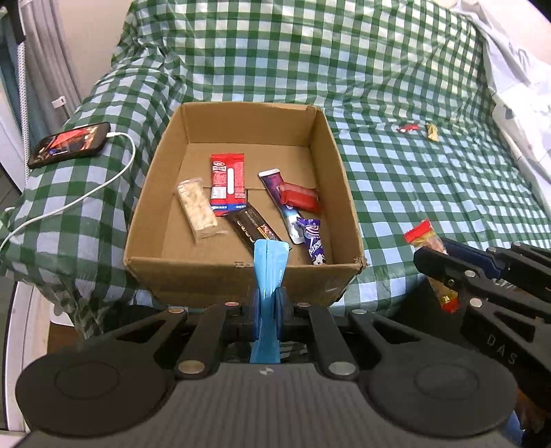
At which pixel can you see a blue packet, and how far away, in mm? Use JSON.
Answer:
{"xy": [270, 272], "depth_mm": 153}

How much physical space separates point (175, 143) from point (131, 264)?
0.26 m

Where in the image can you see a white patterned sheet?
(517, 86)

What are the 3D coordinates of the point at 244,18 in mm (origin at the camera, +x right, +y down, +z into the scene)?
(-65, -574, 515)

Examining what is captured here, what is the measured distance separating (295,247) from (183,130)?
316 millimetres

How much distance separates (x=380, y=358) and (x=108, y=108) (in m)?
0.53

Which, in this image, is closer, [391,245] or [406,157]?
[391,245]

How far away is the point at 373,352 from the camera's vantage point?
0.07 metres

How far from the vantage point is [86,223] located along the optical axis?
0.27m

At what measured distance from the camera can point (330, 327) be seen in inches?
3.27

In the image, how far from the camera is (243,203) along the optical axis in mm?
421

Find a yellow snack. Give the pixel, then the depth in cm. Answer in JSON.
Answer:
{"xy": [432, 132], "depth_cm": 61.6}

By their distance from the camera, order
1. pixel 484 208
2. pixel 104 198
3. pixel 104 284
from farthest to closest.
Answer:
pixel 484 208 > pixel 104 198 > pixel 104 284

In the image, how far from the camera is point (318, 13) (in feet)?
1.68

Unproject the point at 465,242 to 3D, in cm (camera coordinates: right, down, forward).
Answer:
(42.3, 2.7, 43.0)

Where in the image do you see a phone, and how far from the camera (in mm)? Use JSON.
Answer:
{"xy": [69, 144], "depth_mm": 300}

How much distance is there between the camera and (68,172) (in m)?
0.28

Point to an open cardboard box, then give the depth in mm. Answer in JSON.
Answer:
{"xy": [344, 192], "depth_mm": 336}

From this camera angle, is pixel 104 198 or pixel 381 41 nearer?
pixel 104 198

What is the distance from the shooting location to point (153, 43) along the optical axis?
20.43 inches

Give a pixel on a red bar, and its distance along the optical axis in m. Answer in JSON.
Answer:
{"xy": [407, 128], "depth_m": 0.635}

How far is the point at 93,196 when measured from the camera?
291 millimetres

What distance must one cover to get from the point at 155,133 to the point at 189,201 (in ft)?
0.74
